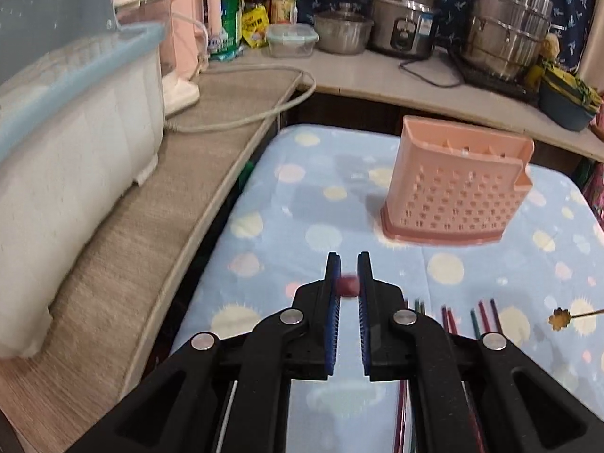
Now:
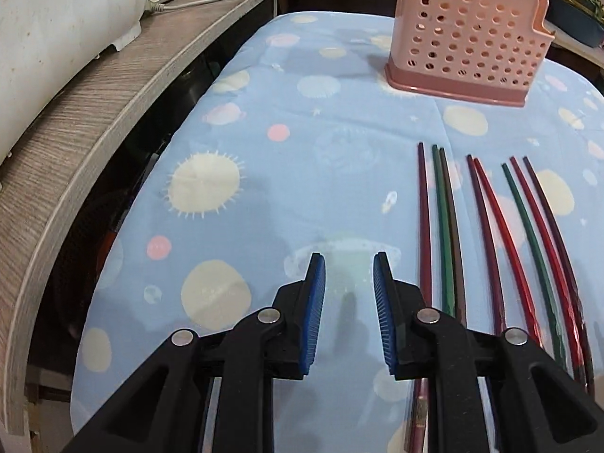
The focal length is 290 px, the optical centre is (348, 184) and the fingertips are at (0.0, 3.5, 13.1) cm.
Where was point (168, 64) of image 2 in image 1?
[196, 228]
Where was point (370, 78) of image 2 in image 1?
[367, 227]
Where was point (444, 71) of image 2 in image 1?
[432, 227]
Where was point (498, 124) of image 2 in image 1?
[474, 267]
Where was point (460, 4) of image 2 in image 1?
[450, 178]
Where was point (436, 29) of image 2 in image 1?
[427, 197]
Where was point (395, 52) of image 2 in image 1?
[391, 208]
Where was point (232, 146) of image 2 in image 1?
[256, 298]
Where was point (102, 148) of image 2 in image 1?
[157, 316]
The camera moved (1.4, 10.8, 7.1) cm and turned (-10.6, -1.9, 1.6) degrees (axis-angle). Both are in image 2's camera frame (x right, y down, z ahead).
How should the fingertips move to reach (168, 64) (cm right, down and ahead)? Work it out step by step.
Match in image 1: (196, 228)
Lens distortion: too large to triangulate
Depth by eye ~ 20.8 cm
Right of the camera ~ -16.2 cm
Down from the camera ~ -10.8 cm
From the fingertips = (right, down, depth) - fingertips = (-16.2, -10.8, 20.8) - (0.0, 3.5, 13.1) = (-16.2, -14.3, 7.7) cm
Between the fingers? no
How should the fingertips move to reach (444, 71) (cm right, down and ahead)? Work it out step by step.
Match in image 1: (432, 227)
Lens distortion: too large to triangulate
Depth by eye ~ 28.9 cm
Right of the camera ~ 10.5 cm
Down from the camera ~ -12.4 cm
From the fingertips = (right, down, depth) - fingertips = (10.5, -12.4, 28.9) - (0.0, 3.5, 13.1) = (10.5, -15.9, 15.8) cm
Between the fingers? no
